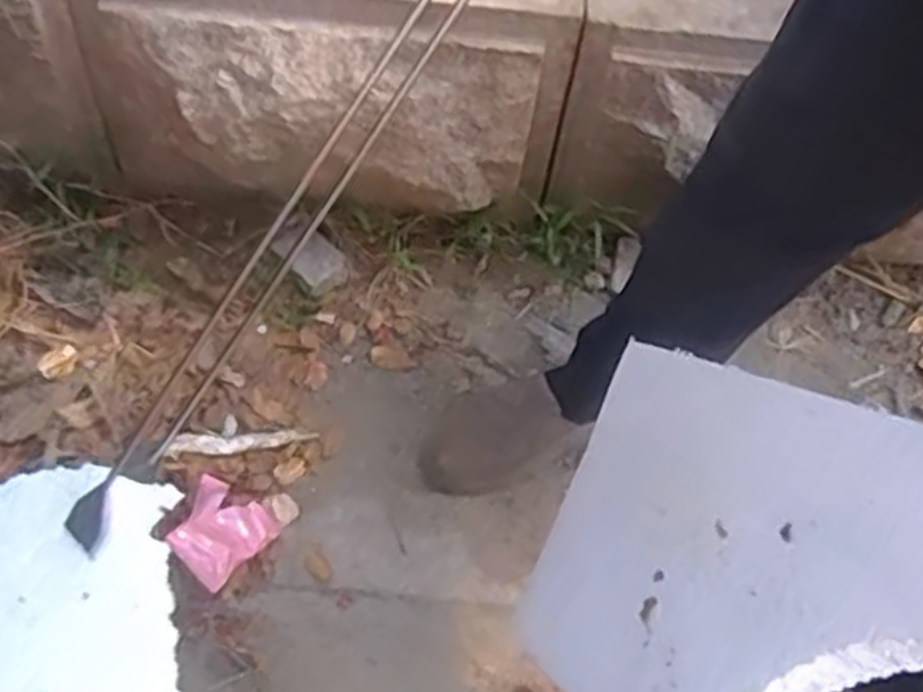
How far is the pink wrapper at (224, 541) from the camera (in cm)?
97.5
